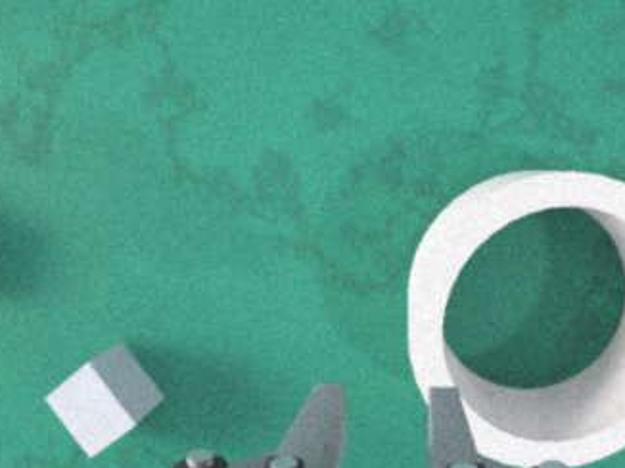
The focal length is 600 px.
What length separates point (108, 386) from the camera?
0.216m

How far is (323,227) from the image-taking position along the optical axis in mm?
224

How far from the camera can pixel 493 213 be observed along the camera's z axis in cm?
16.7

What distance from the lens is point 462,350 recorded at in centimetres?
22.1

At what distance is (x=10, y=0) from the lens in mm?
235

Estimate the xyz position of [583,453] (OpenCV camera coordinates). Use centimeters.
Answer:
(8.5, 7.2, 17.1)

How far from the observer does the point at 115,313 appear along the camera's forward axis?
24.2 cm

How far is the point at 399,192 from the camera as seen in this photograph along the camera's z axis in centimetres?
21.8

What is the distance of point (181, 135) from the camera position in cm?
22.9

